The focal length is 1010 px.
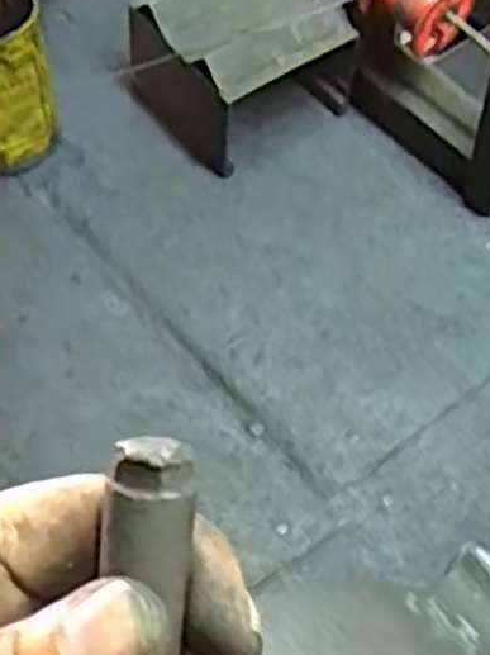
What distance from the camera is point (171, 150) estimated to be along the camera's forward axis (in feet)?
2.496

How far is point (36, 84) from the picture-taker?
68.5 centimetres

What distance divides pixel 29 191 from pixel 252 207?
0.518ft

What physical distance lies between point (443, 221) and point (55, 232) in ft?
0.899

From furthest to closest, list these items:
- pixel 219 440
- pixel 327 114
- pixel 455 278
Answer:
1. pixel 327 114
2. pixel 455 278
3. pixel 219 440

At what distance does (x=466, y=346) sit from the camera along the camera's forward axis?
67.3 centimetres

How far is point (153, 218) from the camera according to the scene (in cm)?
72.6

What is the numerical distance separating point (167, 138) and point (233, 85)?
0.094 meters

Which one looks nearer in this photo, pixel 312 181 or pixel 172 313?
pixel 172 313

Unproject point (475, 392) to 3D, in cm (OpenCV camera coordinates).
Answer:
(14.9, 4.2, 65.6)

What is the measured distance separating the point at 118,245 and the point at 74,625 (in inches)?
21.52

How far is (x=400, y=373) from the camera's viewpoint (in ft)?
2.149

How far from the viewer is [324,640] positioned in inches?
11.83

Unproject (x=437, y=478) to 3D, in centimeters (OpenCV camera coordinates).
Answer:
(11.8, 9.2, 61.8)

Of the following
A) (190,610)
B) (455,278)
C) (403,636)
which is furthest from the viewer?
(455,278)

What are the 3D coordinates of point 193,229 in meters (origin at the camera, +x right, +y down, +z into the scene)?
(-0.037, -0.068, 0.720)

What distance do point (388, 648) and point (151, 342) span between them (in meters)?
0.382

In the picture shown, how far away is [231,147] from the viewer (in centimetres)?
75.9

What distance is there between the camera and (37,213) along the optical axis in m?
0.705

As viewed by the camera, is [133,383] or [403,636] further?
[133,383]

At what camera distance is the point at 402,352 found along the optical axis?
26.14 inches

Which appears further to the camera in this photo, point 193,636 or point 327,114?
point 327,114

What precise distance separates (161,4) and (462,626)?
0.502 meters
